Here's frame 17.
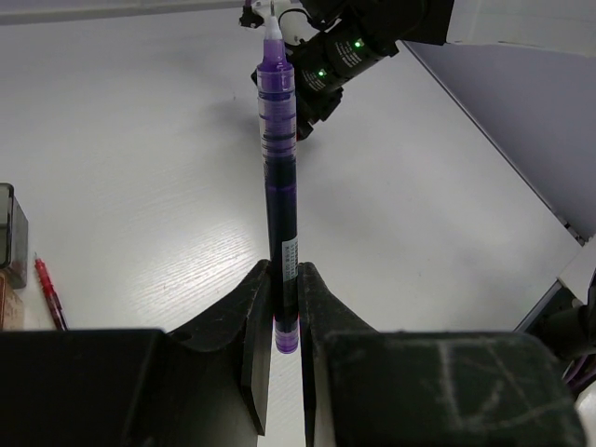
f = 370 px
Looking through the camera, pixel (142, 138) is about 454 mm away.
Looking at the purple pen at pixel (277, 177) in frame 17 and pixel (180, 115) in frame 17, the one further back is pixel (180, 115) in frame 17.
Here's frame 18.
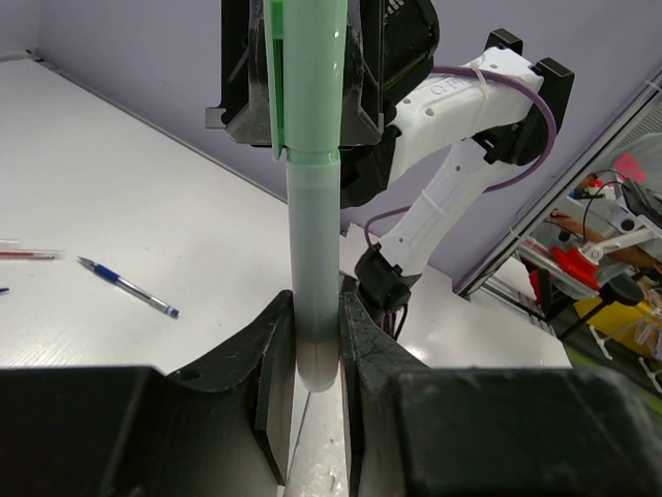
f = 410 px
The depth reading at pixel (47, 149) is 602 mm.
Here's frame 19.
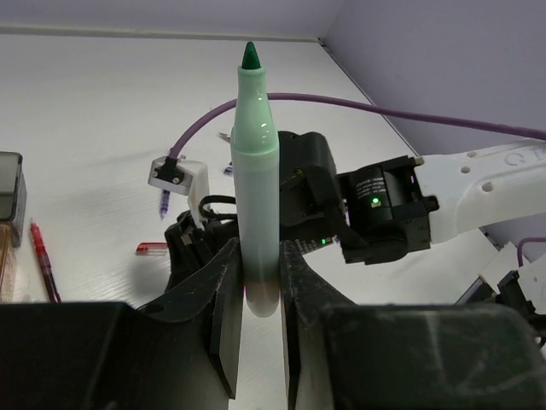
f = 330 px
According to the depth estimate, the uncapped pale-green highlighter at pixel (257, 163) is 97 mm from the camera.
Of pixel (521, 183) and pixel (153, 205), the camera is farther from pixel (153, 205).
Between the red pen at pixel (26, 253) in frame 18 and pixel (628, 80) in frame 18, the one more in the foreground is the red pen at pixel (26, 253) in frame 18.
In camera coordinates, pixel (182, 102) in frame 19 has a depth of 558 mm.
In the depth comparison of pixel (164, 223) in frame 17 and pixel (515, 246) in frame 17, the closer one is pixel (164, 223) in frame 17.
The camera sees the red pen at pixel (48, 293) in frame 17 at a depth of 337 mm.
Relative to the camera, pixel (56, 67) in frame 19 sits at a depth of 488 mm.
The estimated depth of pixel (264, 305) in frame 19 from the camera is 128 mm.
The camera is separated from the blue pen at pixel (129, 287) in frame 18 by 499 mm.
